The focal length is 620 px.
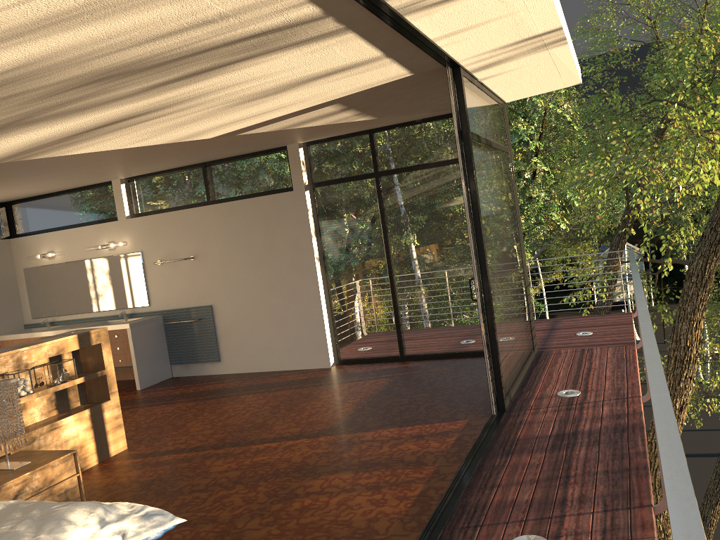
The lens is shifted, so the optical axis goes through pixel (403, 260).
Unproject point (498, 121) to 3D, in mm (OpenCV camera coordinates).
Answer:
(852, -1246, 5584)

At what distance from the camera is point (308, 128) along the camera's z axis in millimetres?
5025

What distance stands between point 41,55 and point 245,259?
4.62 meters

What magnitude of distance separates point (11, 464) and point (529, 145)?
70.9 feet

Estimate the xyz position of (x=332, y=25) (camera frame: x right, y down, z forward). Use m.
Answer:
(-0.35, -1.16, 3.07)

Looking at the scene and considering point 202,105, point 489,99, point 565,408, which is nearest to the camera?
point 202,105

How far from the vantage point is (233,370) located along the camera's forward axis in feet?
23.8

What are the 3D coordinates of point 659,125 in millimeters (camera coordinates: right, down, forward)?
(2711, -1428, 6566)

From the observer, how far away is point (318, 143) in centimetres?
675

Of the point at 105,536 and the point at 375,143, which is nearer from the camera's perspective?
the point at 105,536

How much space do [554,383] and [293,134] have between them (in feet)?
9.98

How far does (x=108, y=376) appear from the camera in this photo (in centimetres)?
478

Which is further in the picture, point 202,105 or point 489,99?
point 489,99

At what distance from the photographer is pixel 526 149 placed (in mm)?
23672

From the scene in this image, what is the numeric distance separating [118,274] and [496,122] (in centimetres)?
504

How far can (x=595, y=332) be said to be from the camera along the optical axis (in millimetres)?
6744

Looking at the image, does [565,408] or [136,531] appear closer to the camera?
[136,531]

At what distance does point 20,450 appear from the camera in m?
4.04

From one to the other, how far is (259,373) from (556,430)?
4.09 meters

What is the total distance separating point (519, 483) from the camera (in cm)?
326

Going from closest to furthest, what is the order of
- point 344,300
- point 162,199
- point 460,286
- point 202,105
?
point 202,105, point 460,286, point 344,300, point 162,199

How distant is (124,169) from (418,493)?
173 inches

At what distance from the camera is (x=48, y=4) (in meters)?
2.17
